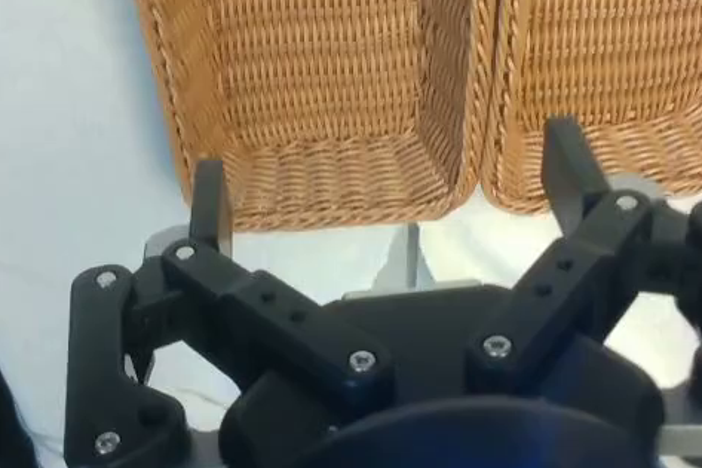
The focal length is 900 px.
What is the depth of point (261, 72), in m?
0.592
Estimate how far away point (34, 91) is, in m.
0.617
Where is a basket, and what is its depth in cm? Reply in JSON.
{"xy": [321, 40], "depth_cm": 57.6}
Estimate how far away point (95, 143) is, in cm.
64.8
